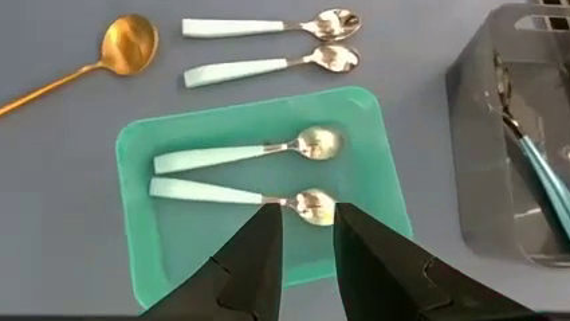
The surface at [453, 148] from the surface at [209, 153], distance (inches)? Digits only. -> 8.3
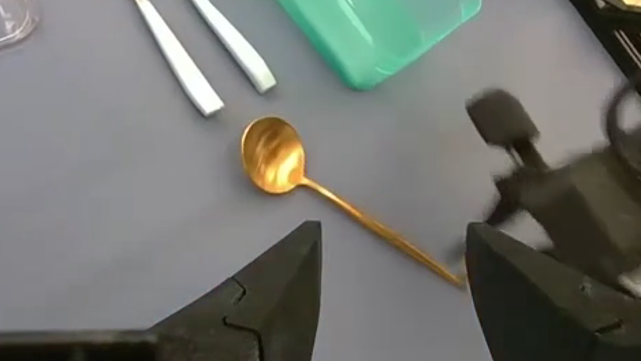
The surface at [123, 230] from the surface at [21, 64], distance (inches)? Digits only. -> 4.4
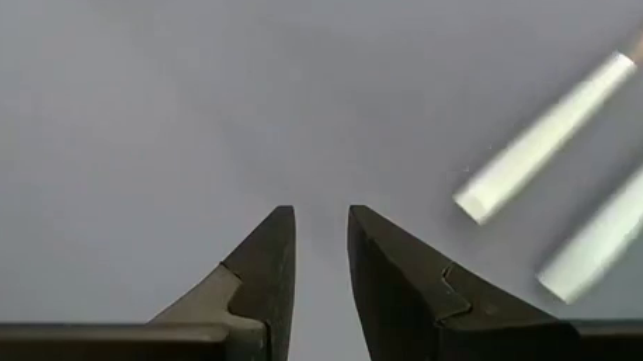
The surface at [42, 92] from the surface at [500, 312], distance (inches)? Digits only. -> 12.3
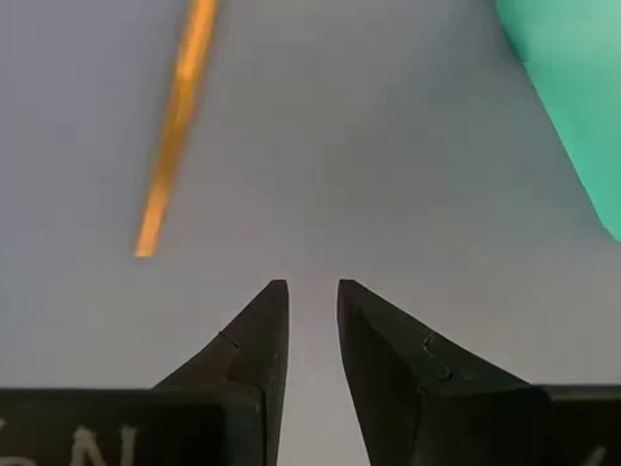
The surface at [71, 161] from the surface at [375, 152], distance (inches)? Digits only. -> 4.3
